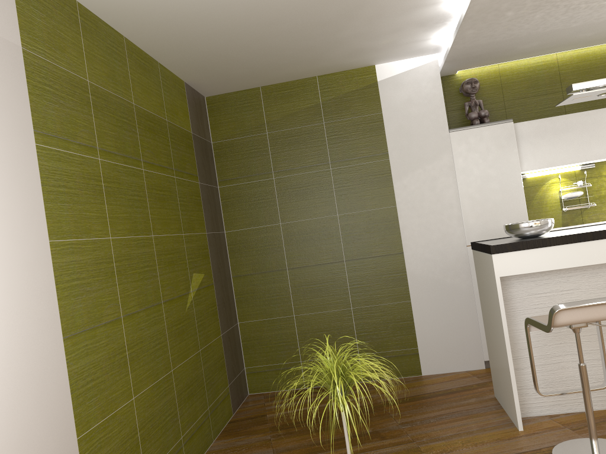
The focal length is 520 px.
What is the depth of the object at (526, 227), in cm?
347.9
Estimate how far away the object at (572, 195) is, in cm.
475.5
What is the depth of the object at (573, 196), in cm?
475.4
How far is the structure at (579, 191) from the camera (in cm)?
478.1
